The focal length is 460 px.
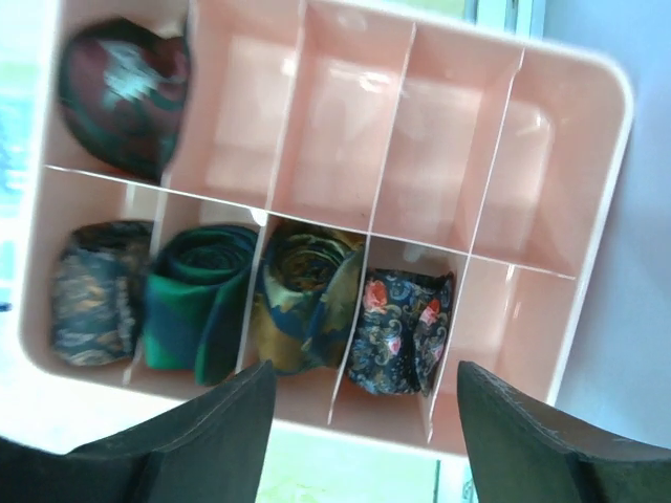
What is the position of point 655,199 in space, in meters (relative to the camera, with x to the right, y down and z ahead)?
(0.152, -0.025, 0.203)

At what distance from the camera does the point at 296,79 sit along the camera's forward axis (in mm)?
290

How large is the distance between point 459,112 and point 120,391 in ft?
0.92

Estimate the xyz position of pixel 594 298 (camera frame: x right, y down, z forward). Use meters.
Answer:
(0.150, 0.027, 0.250)

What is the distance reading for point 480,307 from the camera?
0.33 meters

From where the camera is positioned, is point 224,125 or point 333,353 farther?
point 224,125

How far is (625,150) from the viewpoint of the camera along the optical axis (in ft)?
0.77

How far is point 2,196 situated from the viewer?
12.97 inches

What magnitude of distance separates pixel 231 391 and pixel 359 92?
10.29 inches

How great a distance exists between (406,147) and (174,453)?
0.920ft

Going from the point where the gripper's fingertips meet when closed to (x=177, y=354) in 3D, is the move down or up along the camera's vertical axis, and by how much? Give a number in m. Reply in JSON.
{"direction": "down", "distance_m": 0.020}

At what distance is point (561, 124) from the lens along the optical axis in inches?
11.85

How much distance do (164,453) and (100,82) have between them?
23.9 centimetres

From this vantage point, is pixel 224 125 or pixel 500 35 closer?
pixel 500 35

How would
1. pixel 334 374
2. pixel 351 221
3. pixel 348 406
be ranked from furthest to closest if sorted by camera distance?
pixel 351 221 > pixel 334 374 > pixel 348 406

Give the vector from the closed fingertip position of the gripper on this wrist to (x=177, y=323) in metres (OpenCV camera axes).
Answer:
(-0.096, 0.002, 0.111)

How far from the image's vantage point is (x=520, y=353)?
29.8 cm

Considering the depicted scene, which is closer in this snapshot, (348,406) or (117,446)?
(117,446)

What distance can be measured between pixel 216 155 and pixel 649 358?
11.17 inches

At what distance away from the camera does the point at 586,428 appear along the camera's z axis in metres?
0.08

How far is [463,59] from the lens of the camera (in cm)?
28.2

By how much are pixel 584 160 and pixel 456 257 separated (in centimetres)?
9.7

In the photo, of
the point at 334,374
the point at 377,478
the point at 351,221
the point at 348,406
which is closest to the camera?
the point at 348,406

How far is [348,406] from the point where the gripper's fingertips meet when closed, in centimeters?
14.8

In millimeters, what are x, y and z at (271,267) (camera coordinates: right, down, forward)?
(-36, 9, 265)

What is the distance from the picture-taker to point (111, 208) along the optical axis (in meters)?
0.31

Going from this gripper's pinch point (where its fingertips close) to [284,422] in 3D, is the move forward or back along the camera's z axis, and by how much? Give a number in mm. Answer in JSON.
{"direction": "forward", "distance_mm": 117}
